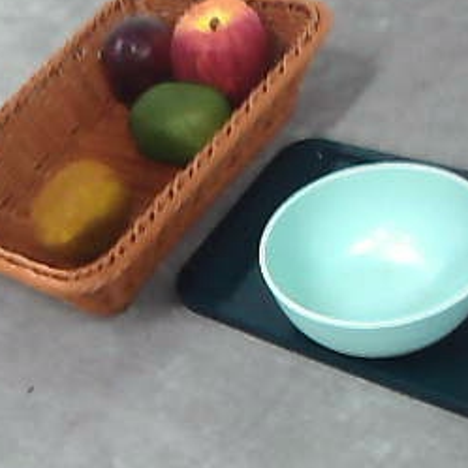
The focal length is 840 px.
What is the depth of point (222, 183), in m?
0.578
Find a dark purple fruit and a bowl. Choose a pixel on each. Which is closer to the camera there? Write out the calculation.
Dark purple fruit: at (134, 53), depth ≈ 62.2 cm
Bowl: at (380, 254), depth ≈ 50.1 cm
Compare the depths: 50.1 < 62.2
Closer to the camera: bowl
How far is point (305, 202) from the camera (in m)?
0.487
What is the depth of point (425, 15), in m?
0.650
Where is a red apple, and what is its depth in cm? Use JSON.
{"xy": [220, 38], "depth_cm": 57.8}
